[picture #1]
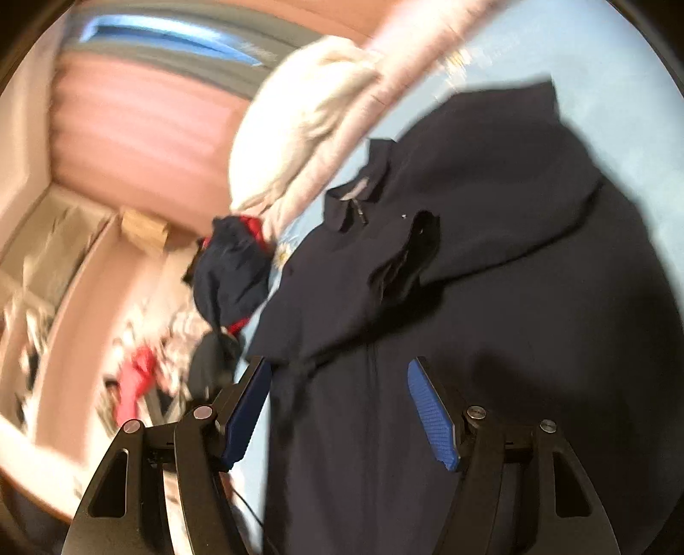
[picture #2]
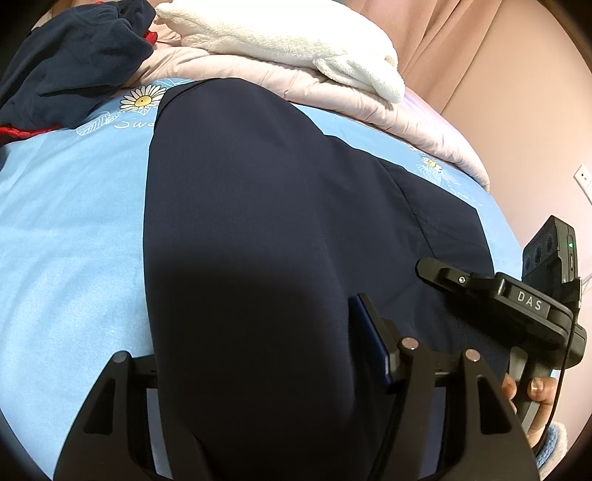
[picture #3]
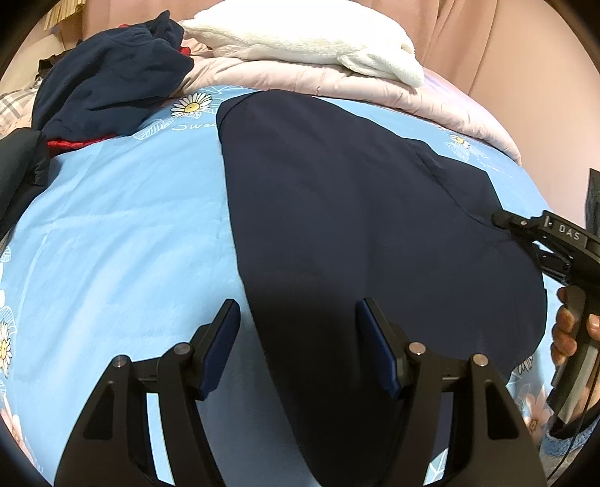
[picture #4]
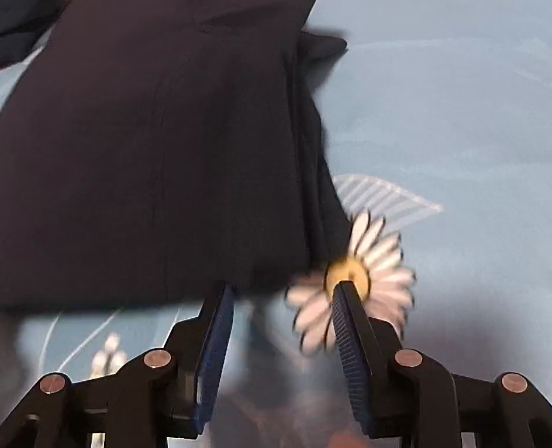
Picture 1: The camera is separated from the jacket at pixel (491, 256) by 15.3 centimeters.
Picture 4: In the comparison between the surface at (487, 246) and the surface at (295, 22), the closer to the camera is the surface at (487, 246).
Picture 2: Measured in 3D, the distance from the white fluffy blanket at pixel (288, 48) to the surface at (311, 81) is 8.0 centimeters.
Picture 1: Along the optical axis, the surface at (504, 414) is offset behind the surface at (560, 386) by 2.2 centimeters.
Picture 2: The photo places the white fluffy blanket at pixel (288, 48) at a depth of 29.0 centimeters.
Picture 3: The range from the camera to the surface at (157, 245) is 16.5 centimeters.
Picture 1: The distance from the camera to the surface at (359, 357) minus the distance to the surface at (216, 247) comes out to -30.3 centimeters.
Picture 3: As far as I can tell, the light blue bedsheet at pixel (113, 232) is 16.4 centimeters from the camera.
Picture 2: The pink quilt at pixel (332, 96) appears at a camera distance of 36.5 centimeters.
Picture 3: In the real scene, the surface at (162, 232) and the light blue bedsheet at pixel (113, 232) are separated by 5.8 centimeters, point to point.
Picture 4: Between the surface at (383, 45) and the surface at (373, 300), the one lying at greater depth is the surface at (383, 45).
